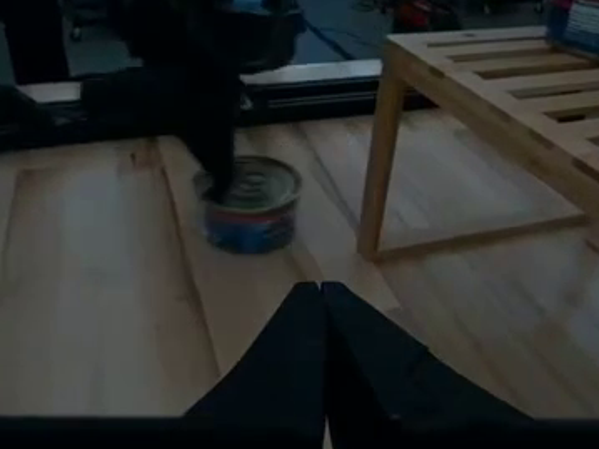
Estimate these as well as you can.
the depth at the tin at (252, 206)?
Roughly 40.7cm
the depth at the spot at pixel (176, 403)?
Roughly 30.2cm
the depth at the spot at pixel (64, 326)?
Roughly 34.3cm
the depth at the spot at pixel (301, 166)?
Roughly 53.4cm
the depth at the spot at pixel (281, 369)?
Roughly 6.9cm
